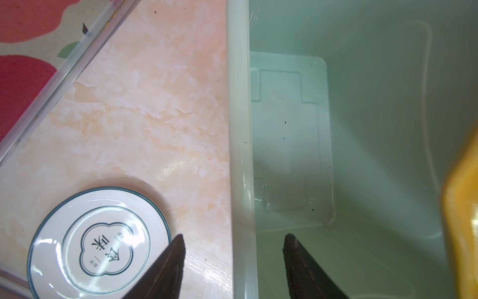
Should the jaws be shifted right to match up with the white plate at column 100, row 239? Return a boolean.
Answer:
False
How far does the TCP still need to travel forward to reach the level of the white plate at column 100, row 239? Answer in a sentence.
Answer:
For the fingertips to be even with the white plate at column 100, row 239, the arm must advance 10.6 cm.
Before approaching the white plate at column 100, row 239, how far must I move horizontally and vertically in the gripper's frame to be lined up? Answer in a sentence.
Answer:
The sideways and vertical offset from the gripper's axis to the white plate at column 100, row 239 is 19.9 cm to the left and 14.0 cm down.
